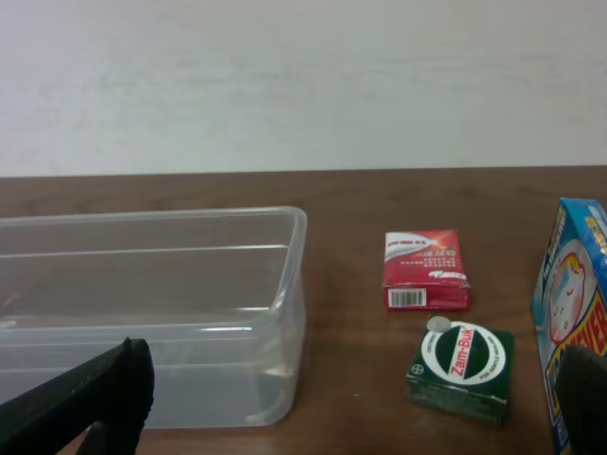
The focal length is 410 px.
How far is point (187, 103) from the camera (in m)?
0.588
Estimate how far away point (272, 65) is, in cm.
54.9
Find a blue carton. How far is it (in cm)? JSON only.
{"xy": [594, 310], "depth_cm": 21.9}
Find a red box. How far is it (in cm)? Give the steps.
Position in the image: (426, 285)
Edge pixels: (385, 270), (464, 270)
Apparent span = 464 − 385 = 79 px
True span ≈ 6.6 cm
Depth = focal length × true span ÷ apparent span = 410 × 6.6 ÷ 79 = 34.3 cm
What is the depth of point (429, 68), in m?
0.532
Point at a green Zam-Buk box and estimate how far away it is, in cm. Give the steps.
Position in the image: (457, 377)
Edge pixels: (415, 357), (508, 380)
Apparent span = √((508 − 415)² + (380 − 357)²) = 96 px
True span ≈ 5.9 cm
Depth = focal length × true span ÷ apparent span = 410 × 5.9 ÷ 96 = 25.2 cm
